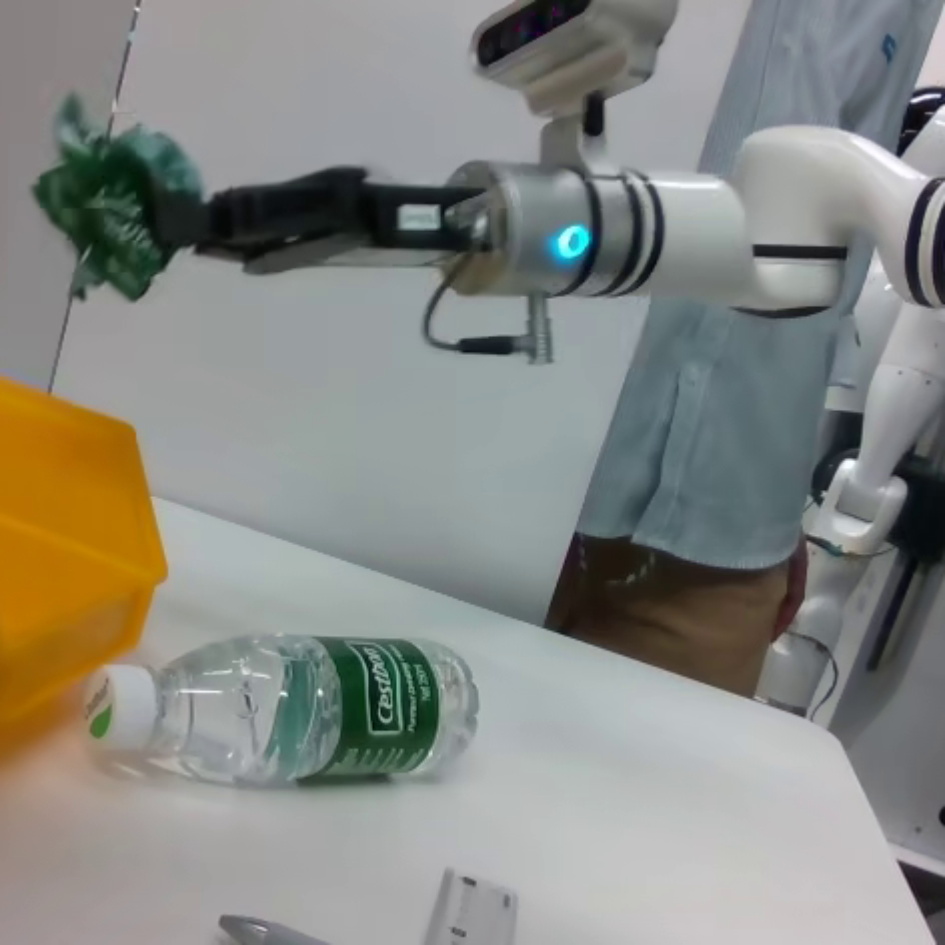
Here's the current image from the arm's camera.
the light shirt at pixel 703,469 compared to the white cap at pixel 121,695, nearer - The white cap.
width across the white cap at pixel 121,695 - 3cm.
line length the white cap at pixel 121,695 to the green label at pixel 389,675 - 12cm.
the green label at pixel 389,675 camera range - 53cm.
